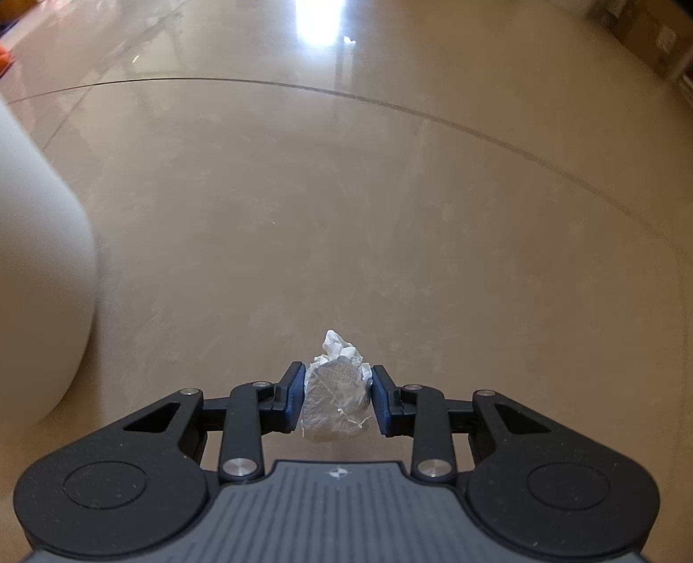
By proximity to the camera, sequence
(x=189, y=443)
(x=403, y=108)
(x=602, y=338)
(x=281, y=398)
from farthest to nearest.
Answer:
(x=403, y=108), (x=602, y=338), (x=281, y=398), (x=189, y=443)

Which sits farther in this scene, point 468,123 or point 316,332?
point 468,123

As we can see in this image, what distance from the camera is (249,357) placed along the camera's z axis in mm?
192

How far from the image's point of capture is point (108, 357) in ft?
0.597

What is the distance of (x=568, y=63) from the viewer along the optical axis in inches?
14.36

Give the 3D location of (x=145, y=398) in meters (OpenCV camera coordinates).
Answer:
(-0.131, 0.076, 0.176)

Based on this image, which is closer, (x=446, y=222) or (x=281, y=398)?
(x=281, y=398)

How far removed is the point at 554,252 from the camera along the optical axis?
0.762 ft

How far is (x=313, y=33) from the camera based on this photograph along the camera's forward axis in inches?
11.98

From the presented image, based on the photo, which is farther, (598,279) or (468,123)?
(468,123)

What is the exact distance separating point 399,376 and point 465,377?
0.147 ft

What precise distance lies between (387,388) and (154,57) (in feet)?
1.452

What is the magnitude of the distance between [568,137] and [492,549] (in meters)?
0.398

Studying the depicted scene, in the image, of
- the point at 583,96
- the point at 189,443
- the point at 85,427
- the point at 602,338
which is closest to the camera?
the point at 189,443

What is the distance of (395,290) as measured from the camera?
0.212 meters

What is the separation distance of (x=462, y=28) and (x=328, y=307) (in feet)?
1.447

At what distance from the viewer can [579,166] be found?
10.72 inches

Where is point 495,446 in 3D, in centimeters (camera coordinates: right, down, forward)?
(3.4, 3.7, 6.2)

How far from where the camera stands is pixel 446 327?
0.206 metres

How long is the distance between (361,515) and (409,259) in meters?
0.187

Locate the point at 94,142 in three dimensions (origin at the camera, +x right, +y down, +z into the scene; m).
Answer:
(-0.253, -0.145, 0.238)

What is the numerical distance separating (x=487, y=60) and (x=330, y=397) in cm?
42.4

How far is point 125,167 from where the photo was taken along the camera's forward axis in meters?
0.229
